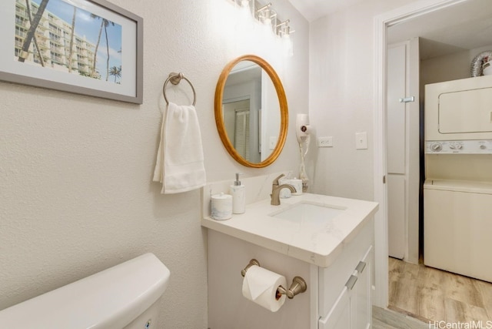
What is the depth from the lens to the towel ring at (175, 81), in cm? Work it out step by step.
Edges: (162, 92), (196, 92)
Real size parallel to the image plane ≈ 13.2 cm
Size in pixels = 196 − 162 = 34 px
Focal length ≈ 220 px
Depth = focal length × real size / size in pixels = 220 × 13.2 / 34 = 85.4 cm
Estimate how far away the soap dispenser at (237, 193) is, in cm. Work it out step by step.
Edges: (236, 172), (238, 214)
Real size parallel to the image plane ≈ 19.2 cm
Size in pixels = √((238 − 236)² + (214 − 172)²) = 42 px
Depth = focal length × real size / size in pixels = 220 × 19.2 / 42 = 100.6 cm
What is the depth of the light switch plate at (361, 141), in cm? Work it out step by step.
Edges: (361, 131), (361, 149)
Real size parallel to the image plane ≈ 12.8 cm
Size in pixels = 149 − 131 = 18 px
Depth = focal length × real size / size in pixels = 220 × 12.8 / 18 = 156.4 cm
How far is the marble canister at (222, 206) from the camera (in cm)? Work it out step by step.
Edges: (221, 193), (221, 220)
Real size parallel to the image plane ≈ 11.7 cm
Size in pixels = 220 − 193 = 27 px
Depth = focal length × real size / size in pixels = 220 × 11.7 / 27 = 95.3 cm
